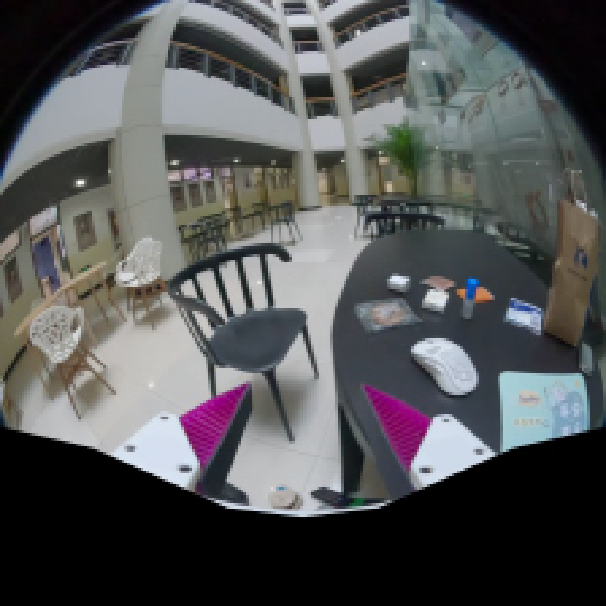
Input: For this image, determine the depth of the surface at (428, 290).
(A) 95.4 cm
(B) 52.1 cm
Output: (B) 52.1 cm
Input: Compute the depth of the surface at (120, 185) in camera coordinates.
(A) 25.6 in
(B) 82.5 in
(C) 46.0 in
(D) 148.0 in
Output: (B) 82.5 in
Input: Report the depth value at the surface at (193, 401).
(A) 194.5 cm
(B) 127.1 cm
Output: (B) 127.1 cm
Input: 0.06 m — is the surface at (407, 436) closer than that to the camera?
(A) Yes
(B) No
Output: (B) No
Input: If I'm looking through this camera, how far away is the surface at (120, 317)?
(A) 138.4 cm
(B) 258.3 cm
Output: (B) 258.3 cm
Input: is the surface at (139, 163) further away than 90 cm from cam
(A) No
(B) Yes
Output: (B) Yes
